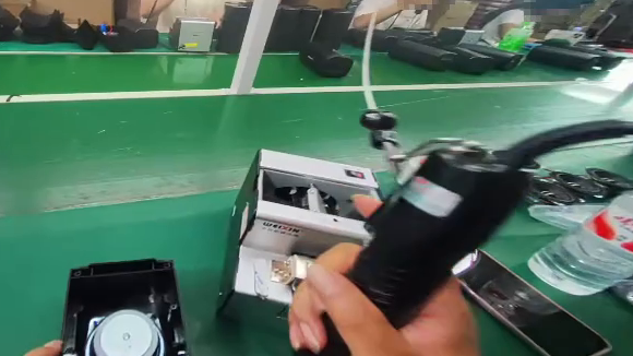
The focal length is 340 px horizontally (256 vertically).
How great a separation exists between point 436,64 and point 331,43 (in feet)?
1.489

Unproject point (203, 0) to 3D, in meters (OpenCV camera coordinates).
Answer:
(-0.426, -1.003, 1.277)

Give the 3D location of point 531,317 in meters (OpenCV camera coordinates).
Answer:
(0.259, 0.234, 0.694)

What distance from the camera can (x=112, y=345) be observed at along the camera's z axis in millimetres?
278

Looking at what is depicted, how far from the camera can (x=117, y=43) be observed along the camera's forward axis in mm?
945

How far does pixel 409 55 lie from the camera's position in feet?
5.096

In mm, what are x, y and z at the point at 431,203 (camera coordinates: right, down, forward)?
(47, 12, 198)

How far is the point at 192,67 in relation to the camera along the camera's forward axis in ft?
3.697

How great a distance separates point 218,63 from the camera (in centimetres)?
120.9

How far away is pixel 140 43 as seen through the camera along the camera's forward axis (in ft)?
3.205

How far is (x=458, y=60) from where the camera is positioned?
1.563 metres

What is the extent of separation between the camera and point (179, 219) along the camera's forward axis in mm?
430

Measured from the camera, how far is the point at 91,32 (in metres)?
0.907

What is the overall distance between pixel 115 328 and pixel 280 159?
256 millimetres
